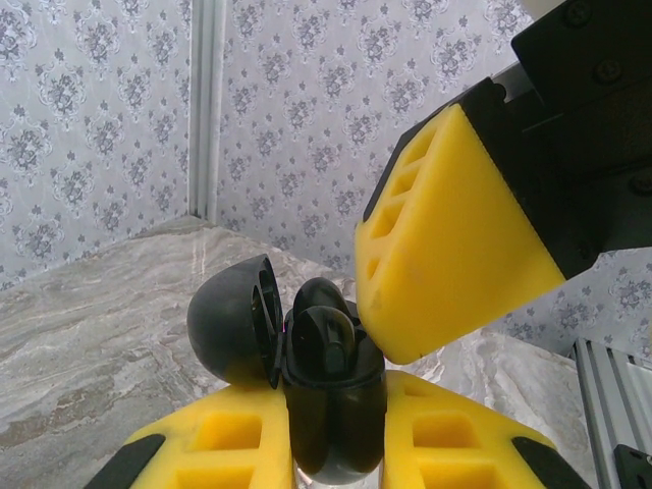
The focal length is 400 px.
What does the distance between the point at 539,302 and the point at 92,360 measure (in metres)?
0.630

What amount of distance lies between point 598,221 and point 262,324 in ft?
0.330

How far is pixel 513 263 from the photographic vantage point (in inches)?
4.02

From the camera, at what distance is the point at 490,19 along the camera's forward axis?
1.765 ft

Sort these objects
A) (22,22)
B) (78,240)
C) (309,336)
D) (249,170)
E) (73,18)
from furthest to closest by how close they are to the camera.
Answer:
(249,170) > (78,240) > (73,18) > (22,22) > (309,336)

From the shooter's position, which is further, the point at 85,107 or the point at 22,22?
the point at 85,107

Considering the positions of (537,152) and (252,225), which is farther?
(252,225)

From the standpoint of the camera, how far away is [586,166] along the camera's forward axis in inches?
4.31

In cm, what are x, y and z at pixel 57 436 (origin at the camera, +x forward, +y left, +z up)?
(34.6, 23.9, -16.8)

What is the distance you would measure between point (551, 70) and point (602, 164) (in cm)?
2.9

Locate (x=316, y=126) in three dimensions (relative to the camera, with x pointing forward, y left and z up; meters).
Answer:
(0.690, 0.025, 0.204)

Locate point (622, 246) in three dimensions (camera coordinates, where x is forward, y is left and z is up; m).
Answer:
(0.113, -0.084, 0.000)

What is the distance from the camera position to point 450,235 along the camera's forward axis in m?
0.093

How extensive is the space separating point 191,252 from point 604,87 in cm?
64.3

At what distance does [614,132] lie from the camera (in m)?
0.099

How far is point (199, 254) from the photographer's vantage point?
66.0cm

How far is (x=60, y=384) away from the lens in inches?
15.46

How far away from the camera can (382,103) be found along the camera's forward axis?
63.2cm

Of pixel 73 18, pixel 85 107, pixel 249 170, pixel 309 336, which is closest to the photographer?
pixel 309 336

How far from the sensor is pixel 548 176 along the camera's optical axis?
11.4 cm

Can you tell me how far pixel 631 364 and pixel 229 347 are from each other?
0.716 metres

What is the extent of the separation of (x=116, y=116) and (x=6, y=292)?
0.947ft

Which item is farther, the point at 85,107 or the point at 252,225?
the point at 252,225
